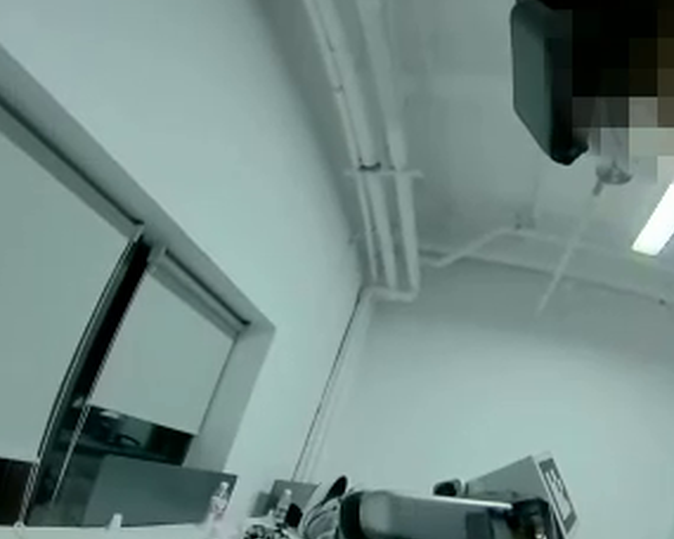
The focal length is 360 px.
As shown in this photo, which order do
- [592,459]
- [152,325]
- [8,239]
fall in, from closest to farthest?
1. [8,239]
2. [152,325]
3. [592,459]

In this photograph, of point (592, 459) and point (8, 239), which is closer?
point (8, 239)

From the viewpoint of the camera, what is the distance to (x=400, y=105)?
94.31 inches

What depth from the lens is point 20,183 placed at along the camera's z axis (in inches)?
33.09

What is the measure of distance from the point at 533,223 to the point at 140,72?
295.5 centimetres

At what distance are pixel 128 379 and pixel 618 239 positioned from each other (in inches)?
140.22

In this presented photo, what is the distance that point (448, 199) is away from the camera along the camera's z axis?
302.5 cm

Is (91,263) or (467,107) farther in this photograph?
(467,107)

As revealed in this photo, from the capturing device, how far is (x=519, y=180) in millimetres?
2683

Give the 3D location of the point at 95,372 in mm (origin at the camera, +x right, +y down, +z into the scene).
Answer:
(-923, 344, 1147)

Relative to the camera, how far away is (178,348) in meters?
1.652

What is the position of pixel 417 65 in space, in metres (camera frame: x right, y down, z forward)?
(0.477, -1.226, 2.133)

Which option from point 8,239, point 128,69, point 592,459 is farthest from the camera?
point 592,459

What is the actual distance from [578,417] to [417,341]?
1.395 metres

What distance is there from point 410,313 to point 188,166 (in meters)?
2.140

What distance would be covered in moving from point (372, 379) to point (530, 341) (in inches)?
52.37

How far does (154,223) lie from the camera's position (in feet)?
4.458

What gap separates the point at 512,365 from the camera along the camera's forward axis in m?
2.624

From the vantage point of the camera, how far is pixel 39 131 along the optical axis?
894 mm

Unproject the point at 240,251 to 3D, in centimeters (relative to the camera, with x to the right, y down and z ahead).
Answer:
(-50.1, -10.5, 187.1)

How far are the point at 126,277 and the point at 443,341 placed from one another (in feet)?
7.652

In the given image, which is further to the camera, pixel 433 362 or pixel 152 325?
pixel 433 362

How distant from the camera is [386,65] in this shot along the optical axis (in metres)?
2.055
